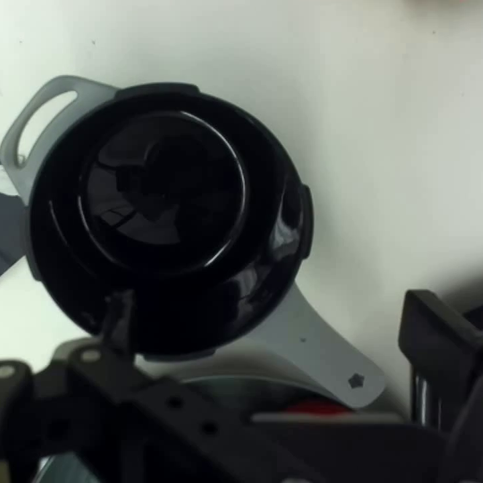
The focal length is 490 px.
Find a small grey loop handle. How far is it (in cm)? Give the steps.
Pixel: (93, 92)
Opposite edges: (9, 177), (86, 79)
Size in the image = √((86 - 9)² + (177 - 79)²) = 125 px
Real size ≈ 6.6 cm
Depth = focal length · real size / size in the image = 490 · 6.6 / 125 = 25.9 cm
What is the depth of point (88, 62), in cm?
25.5
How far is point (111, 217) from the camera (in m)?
0.26
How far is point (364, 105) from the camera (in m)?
0.27
